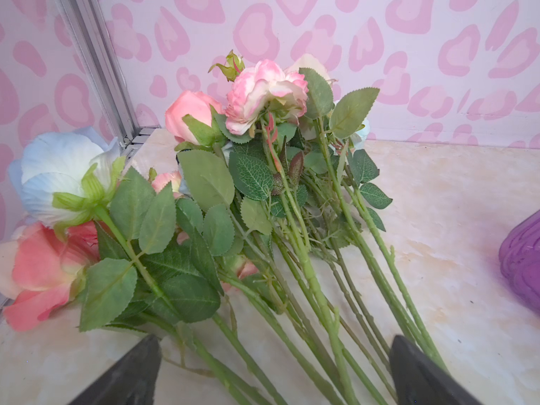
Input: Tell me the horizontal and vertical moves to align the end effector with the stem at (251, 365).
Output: 0.015 m left, then 0.072 m down.
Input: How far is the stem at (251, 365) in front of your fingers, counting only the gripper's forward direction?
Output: 0.038 m.
